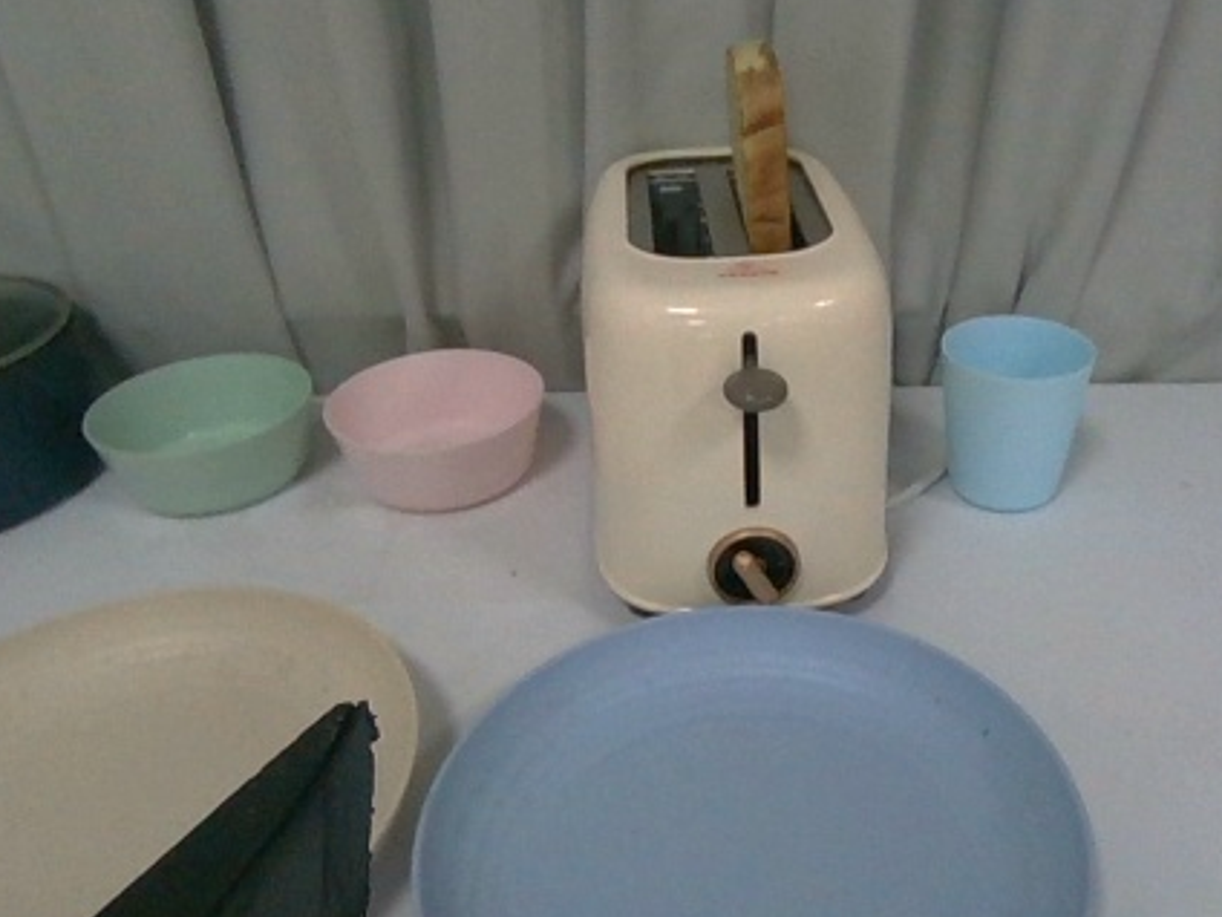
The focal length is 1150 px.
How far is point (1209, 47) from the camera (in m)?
0.584
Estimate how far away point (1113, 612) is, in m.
0.521
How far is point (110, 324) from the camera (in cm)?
67.1
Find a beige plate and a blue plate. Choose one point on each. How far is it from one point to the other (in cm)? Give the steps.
Beige plate: at (56, 800), depth ≈ 42.8 cm
Blue plate: at (750, 866), depth ≈ 39.6 cm
Gap in the image plane ≈ 26.0 cm
Depth gap = 42.8 - 39.6 = 3.2 cm
Total distance = sqrt(gap in the image plane^2 + depth gap^2) = sqrt(26.0^2 + 3.2^2) = 26.2 cm
